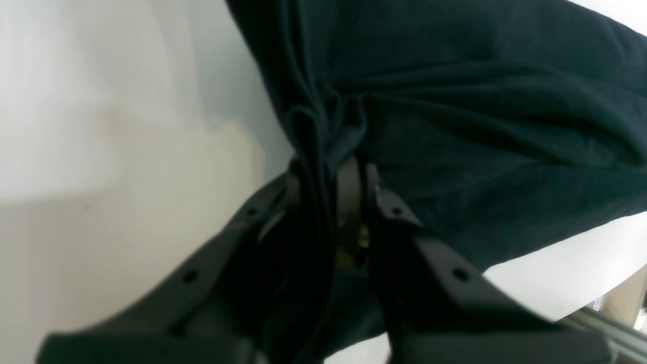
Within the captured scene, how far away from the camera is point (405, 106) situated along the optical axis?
12.5cm

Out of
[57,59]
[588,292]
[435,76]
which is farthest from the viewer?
[588,292]

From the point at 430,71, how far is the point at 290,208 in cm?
9.3

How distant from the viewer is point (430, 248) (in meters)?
0.071

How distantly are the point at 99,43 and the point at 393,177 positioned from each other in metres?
0.119

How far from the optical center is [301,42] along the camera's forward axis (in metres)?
0.102

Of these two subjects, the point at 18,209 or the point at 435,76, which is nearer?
the point at 18,209

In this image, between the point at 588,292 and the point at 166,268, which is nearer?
the point at 166,268

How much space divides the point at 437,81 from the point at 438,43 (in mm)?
18

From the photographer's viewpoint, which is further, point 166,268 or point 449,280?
point 166,268

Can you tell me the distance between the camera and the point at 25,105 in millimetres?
84

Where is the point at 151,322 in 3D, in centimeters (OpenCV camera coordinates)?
(-3.3, 2.6, 5.0)

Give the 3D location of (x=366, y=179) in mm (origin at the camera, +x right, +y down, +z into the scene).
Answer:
(13, -2, 95)

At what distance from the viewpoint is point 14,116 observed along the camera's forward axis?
0.084m

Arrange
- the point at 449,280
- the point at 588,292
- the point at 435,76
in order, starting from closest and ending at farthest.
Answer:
the point at 449,280, the point at 435,76, the point at 588,292

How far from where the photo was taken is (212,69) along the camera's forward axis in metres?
0.101

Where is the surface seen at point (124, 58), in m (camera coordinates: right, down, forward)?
(-0.069, -0.042, 0.091)

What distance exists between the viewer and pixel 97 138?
0.304 ft

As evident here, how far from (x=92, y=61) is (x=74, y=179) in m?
0.040

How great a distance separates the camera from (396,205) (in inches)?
3.57

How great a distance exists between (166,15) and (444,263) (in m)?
0.116

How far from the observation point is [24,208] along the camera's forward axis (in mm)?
89
